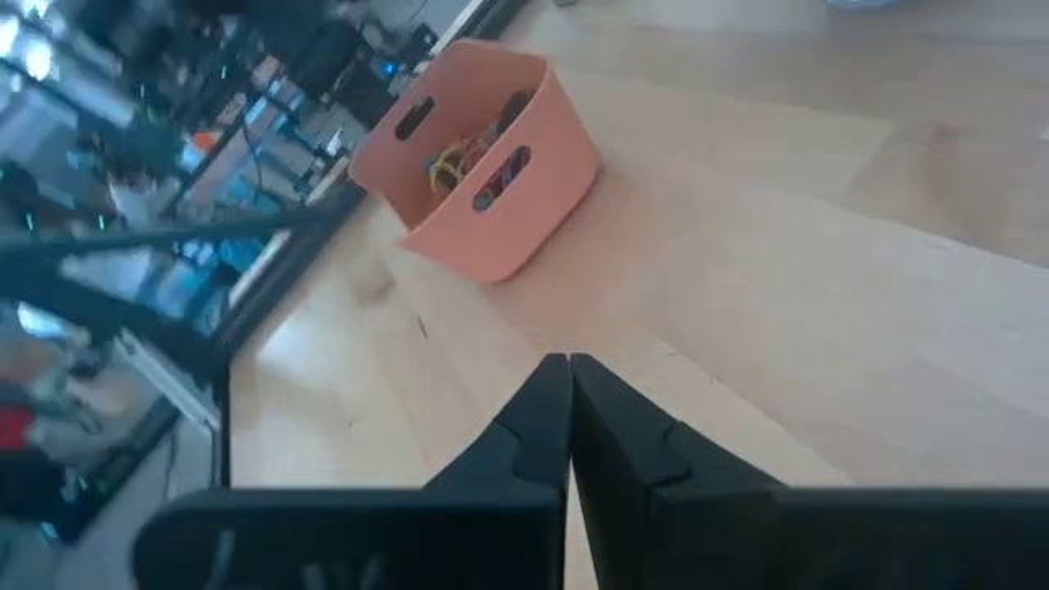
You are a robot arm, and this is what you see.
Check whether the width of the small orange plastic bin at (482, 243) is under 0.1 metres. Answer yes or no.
No
